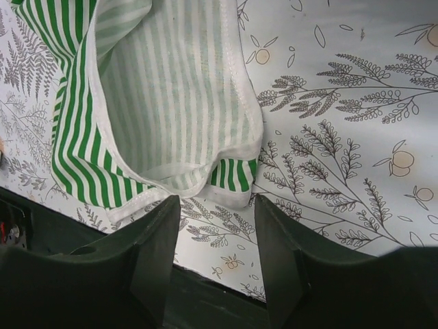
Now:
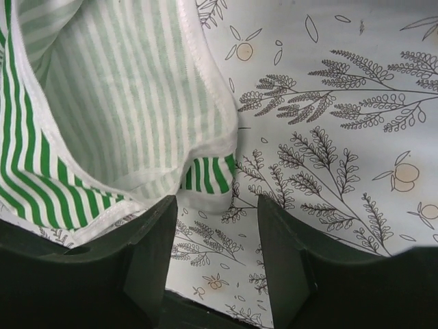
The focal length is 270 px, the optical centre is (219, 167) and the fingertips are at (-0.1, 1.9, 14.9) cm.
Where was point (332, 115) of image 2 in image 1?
[337, 109]
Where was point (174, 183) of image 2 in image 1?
[202, 178]
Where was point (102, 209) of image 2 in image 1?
[135, 194]
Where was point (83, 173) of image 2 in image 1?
[124, 166]
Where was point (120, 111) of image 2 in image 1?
[161, 109]
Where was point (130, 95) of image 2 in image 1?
[171, 97]
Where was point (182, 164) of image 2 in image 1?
[210, 163]
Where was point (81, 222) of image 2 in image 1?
[117, 203]
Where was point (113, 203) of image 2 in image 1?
[145, 189]
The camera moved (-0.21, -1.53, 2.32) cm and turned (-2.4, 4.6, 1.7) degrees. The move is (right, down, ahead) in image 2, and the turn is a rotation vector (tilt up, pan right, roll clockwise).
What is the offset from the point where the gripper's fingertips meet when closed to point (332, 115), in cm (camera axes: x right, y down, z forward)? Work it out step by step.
Same point in image 1: (337, 109)
Lens distortion: small
Corrected for the turn = (337, 109) rotated by (2.4, -4.6, -1.7) degrees = (311, 96)
Parallax in x = 311 - 332 = -21 px
Pixels from centre = 311 - 219 = 92 px
Depth = (focal length · move right - pixels from centre · move ahead) / parallax = (270 · (-0.21) - 92 · 2.32) / (-21) = (-56.7 - 213.44) / (-21) = -270.14 / (-21) = 12.9 cm
Right of the camera = (x - centre x) · depth / focal length = (332 - 219) · 12.9 / 270 = 5.4 cm
Down from the camera = (y - centre y) · depth / focal length = (115 - 167) · 12.9 / 270 = -2.5 cm
Offset = (right, down, depth) - fingertips = (5.4, -2.5, 12.9) - (-0.1, 1.9, 14.9) = (5.5, -4.4, -2.0) cm
Is that point where the fingertips would close? no
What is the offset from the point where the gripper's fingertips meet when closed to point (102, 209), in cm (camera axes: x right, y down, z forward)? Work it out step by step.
Same point in image 1: (135, 194)
Lens distortion: small
Corrected for the turn = (135, 194) rotated by (2.4, -4.6, -1.7) degrees = (112, 186)
Parallax in y = 186 - 209 = -23 px
Pixels from centre = 186 - 167 = 19 px
Depth = (focal length · move down - pixels from centre · move ahead) / parallax = (270 · (-1.53) - 19 · 2.32) / (-23) = (-413.1 - 44.08) / (-23) = -457.18 / (-23) = 19.9 cm
Right of the camera = (x - centre x) · depth / focal length = (102 - 219) · 19.9 / 270 = -8.6 cm
Down from the camera = (y - centre y) · depth / focal length = (209 - 167) · 19.9 / 270 = 3.1 cm
Offset = (right, down, depth) - fingertips = (-8.6, 3.1, 19.9) - (-0.1, 1.9, 14.9) = (-8.5, 1.2, 5.0) cm
Is that point where the fingertips would close? no
